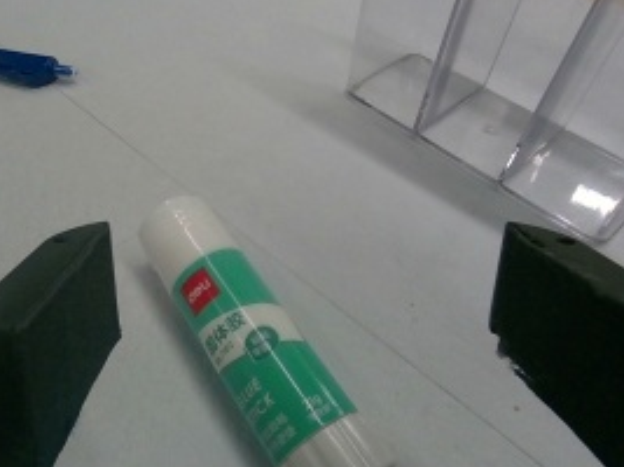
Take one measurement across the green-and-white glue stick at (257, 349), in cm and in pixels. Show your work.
Real span ≈ 2.3 cm
Endpoints: (221, 377), (292, 324)
Span in the image = √((292 - 221)² + (377 - 324)²) = 89 px
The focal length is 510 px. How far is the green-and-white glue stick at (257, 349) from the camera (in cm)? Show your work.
Depth = focal length · real span / span in the image = 510 · 2.3 / 89 = 13.2 cm
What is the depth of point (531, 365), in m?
0.086
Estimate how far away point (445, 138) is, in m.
0.214
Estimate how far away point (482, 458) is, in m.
0.137
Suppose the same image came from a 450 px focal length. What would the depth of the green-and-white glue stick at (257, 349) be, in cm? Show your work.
Depth = focal length · real span / span in the image = 450 · 2.3 / 89 = 11.6 cm
